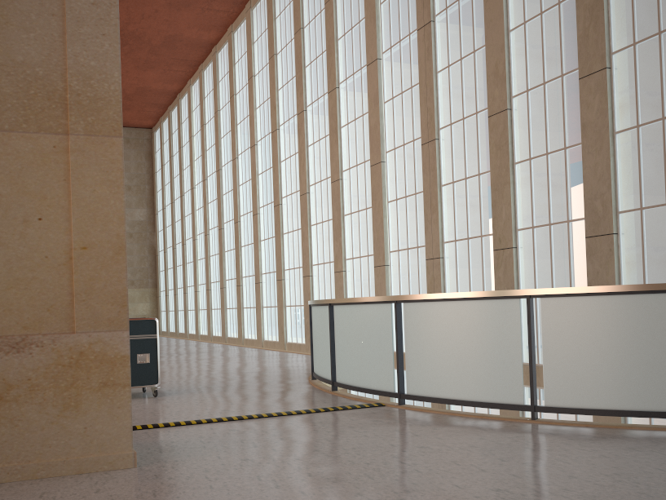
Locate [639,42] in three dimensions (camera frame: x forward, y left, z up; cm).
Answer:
(1505, -616, 415)

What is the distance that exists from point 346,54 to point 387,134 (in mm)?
4679

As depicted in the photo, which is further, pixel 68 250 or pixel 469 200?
pixel 469 200

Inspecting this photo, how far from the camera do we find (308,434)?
360 inches

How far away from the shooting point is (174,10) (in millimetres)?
38211

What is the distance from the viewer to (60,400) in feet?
23.7

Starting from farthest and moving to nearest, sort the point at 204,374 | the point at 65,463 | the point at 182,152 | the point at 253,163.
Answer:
the point at 182,152
the point at 253,163
the point at 204,374
the point at 65,463

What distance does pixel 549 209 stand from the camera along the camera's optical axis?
1734 cm

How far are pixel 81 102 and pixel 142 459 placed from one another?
392 centimetres

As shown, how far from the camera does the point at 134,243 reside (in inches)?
2386

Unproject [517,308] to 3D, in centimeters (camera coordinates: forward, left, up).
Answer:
(985, -250, -80)

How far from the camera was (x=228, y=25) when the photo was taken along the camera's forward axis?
40.6 m

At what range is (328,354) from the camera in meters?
13.9

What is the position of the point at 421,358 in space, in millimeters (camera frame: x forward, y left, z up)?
(11036, -1350, -1665)

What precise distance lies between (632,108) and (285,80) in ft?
67.0

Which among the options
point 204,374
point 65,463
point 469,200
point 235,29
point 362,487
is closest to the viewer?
point 362,487

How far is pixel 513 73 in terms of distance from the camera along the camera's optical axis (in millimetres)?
18691

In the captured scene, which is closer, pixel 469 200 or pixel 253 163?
pixel 469 200

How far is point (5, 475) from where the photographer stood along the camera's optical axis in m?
6.92

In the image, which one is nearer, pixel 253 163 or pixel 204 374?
pixel 204 374

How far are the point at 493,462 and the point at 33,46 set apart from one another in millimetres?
6342

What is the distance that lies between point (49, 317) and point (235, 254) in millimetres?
32822

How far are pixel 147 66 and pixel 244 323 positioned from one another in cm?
1872
